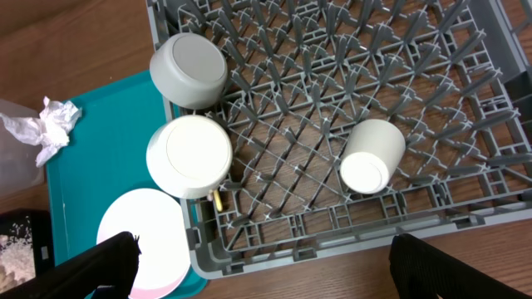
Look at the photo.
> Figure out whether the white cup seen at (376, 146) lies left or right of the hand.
Right
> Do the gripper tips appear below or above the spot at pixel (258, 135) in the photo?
Below
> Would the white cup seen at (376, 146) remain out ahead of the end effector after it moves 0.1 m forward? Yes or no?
Yes
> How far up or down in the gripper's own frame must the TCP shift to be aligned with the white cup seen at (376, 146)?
Down by 0.059 m
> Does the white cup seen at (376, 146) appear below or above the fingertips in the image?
Above
